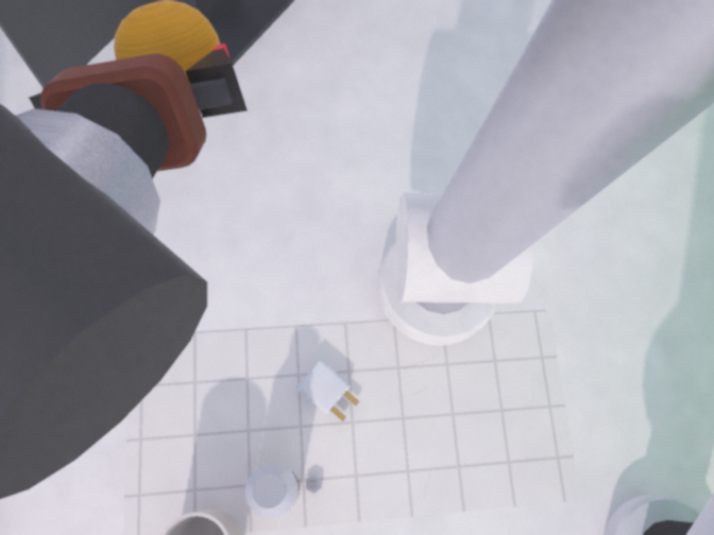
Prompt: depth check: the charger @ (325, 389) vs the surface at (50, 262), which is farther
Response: charger @ (325, 389)

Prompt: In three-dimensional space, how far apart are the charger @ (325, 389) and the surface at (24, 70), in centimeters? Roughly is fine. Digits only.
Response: 55

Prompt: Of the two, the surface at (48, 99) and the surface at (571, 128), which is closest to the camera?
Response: surface at (571, 128)

